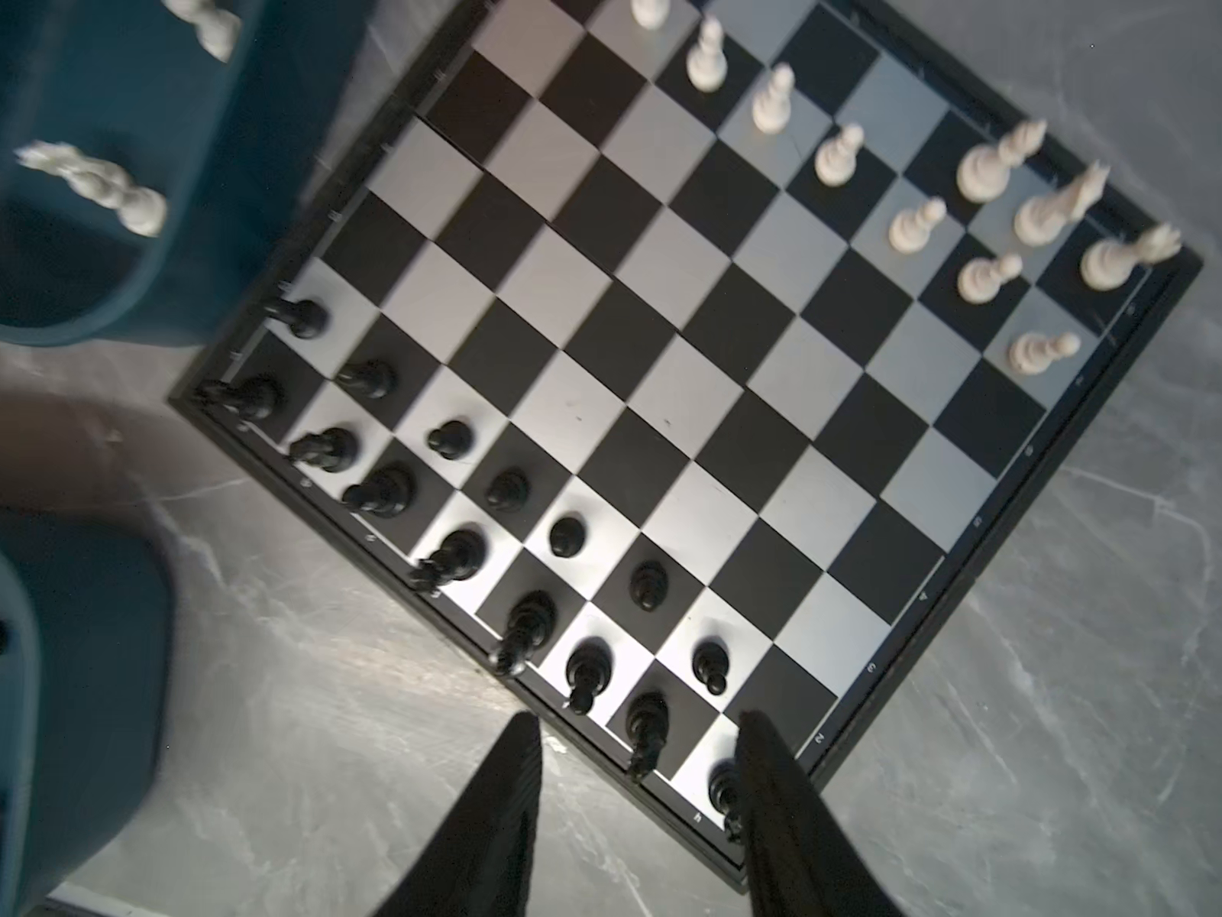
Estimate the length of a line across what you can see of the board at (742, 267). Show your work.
True span ≈ 31.4 cm
Edges: (448, 635), (926, 39)
Apparent span = √((926 - 448)² + (635 - 39)²) = 764 px
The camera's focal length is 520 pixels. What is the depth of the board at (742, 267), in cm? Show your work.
Depth = focal length × true span / apparent span = 520 × 31.4 / 764 = 21.4 cm
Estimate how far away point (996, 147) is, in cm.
20.9
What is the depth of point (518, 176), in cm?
22.1
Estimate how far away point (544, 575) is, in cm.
21.9
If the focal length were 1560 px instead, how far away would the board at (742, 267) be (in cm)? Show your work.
Depth = focal length × true span / apparent span = 1560 × 31.4 / 764 = 64.1 cm
